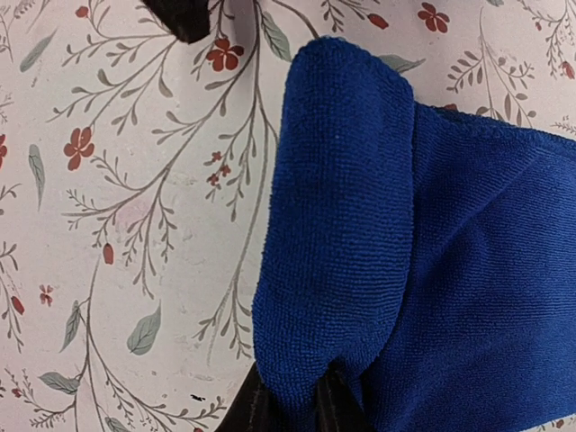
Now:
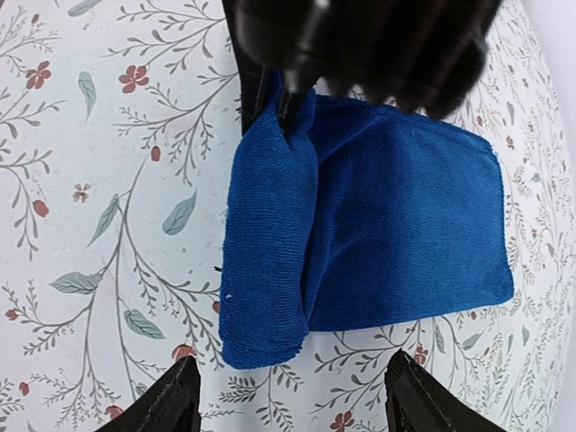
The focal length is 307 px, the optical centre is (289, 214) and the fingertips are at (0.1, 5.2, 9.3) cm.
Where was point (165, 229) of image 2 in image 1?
[130, 347]
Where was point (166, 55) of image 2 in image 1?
[114, 105]
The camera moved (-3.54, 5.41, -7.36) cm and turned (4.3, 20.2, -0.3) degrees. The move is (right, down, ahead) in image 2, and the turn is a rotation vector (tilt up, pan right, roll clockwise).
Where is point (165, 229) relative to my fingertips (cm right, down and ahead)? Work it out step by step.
In image 1: (130, 347)
Lens distortion: too large to triangulate
Depth by eye ≈ 14.7 cm
Right of the camera ≈ -6.3 cm
Down from the camera ≈ 0.8 cm
From the fingertips = (right, down, depth) − fingertips = (-6.3, 0.8, 14.7) − (0.1, 5.2, 9.3) = (-6.4, -4.4, 5.4) cm
Between the fingers? no
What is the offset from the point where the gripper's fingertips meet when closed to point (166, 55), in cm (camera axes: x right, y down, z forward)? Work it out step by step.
In image 1: (114, 105)
Lens distortion: noticeable, but triangulation still works here
Corrected for the turn = (114, 105) rotated by (-4.3, -20.2, 0.3) degrees = (-65, 97)
Disparity in x = -65 − 166 = -231 px
Pixels from centre = -65 − 289 = -354 px
Depth = (focal length × move right − pixels from centre × move ahead) / disparity = (307 × (-3.54) − (-354) × (-7.36)) / (-231) = (-1086.78 − 2605.44) / (-231) = -3692.22 / (-231) = 16.0 cm
Right of the camera ≈ -7.5 cm
Down from the camera ≈ -9.7 cm
From the fingertips = (right, down, depth) − fingertips = (-7.5, -9.7, 16.0) − (0.1, 5.2, 9.3) = (-7.6, -14.9, 6.7) cm
Between the fingers? no
